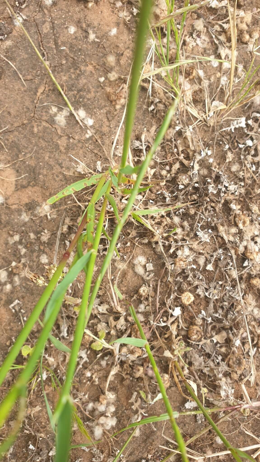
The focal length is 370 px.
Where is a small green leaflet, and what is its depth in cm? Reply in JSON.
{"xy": [66, 283], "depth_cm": 22.0}
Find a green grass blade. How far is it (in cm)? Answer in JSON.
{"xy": [81, 313], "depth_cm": 21.3}
